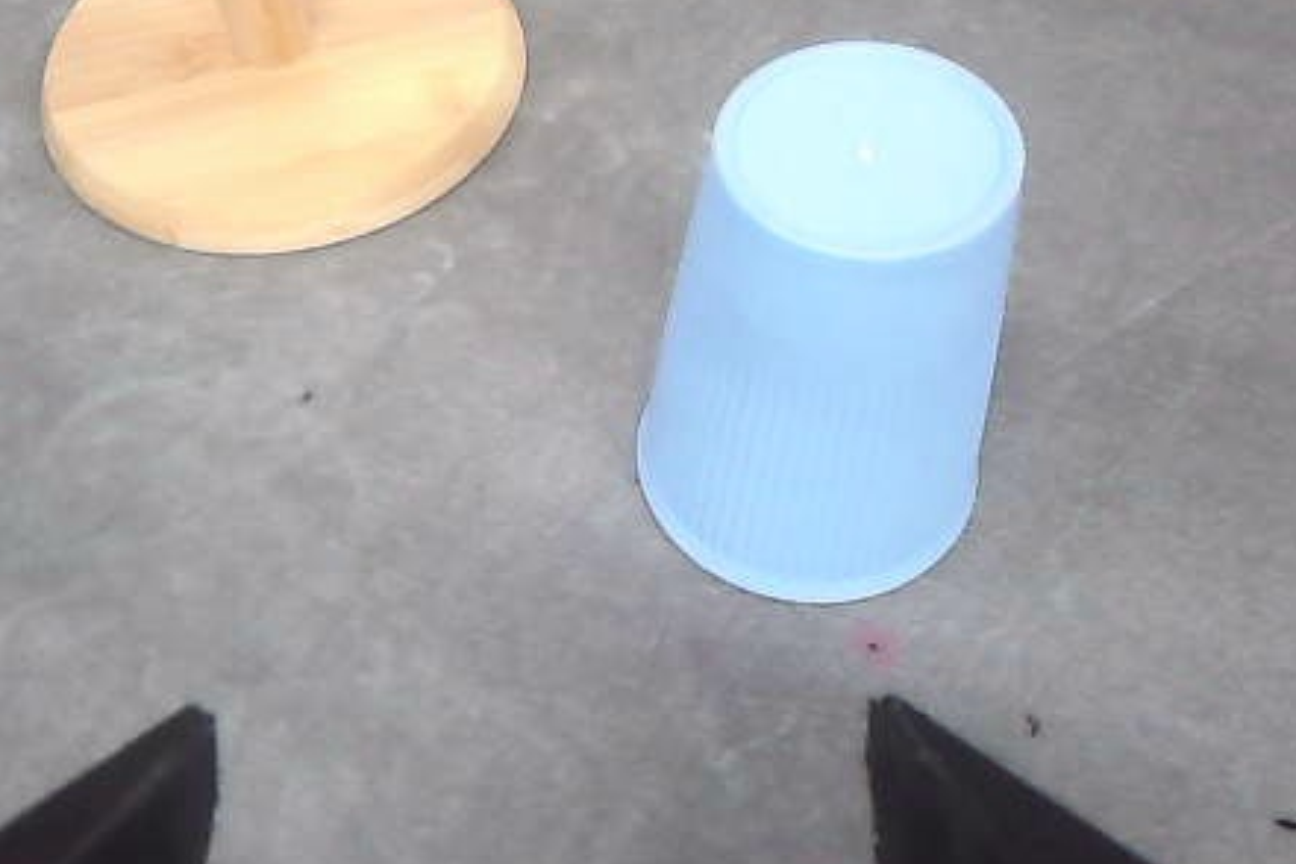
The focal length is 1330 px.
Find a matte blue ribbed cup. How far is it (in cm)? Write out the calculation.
Location: (812, 430)
Endpoints: (775, 594), (908, 49)
Apparent size = sqrt((908 - 775)**2 + (594 - 49)**2) = 561 px
Real size ~ 12.4 cm
Depth = focal length * real size / apparent size = 1330 * 12.4 / 561 = 29.4 cm
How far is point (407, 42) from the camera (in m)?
0.411
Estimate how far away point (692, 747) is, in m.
0.294
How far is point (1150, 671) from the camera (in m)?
0.299
